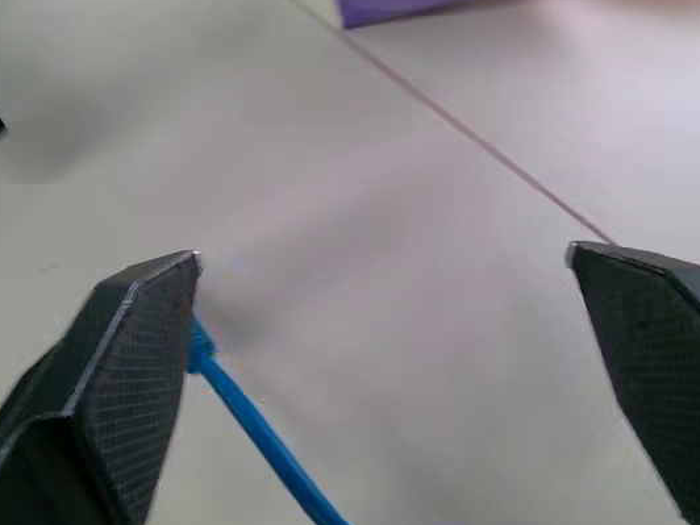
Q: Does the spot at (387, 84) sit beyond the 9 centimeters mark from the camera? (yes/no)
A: Yes.
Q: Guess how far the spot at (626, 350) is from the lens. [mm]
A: About 87 millimeters.
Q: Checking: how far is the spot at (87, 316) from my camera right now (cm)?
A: About 6.9 centimeters.
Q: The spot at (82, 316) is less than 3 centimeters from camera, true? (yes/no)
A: No.
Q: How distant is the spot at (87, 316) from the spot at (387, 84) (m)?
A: About 0.170 meters.
